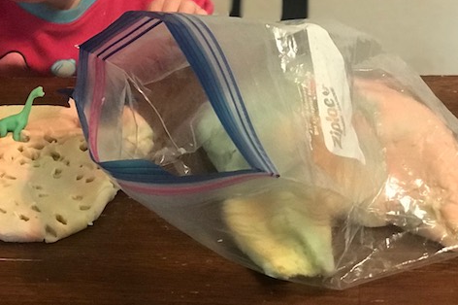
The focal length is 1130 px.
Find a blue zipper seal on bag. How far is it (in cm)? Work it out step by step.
Position in the image: (207, 78)
Opposite edges: (110, 25), (278, 175)
Span in pixels = √((278 − 110)² + (175 − 25)²) = 225 px
Actual span ≈ 16.5 cm
Distance from the camera = focal length × actual span / span in pixels = 1130 × 16.5 / 225 = 82.9 cm
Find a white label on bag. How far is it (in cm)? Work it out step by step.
Position in the image: (333, 94)
Opposite edges: (316, 25), (346, 156)
Span in pixels = √((346 − 316)² + (156 − 25)²) = 134 px
Actual span ≈ 10.6 cm
Distance from the camera = focal length × actual span / span in pixels = 1130 × 10.6 / 134 = 89.4 cm
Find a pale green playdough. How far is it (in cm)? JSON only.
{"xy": [8, 179], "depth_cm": 98.3}
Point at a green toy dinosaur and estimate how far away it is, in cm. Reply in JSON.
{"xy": [15, 118], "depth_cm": 105.0}
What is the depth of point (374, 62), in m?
1.00
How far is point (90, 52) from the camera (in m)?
0.92
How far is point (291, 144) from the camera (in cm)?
84.5
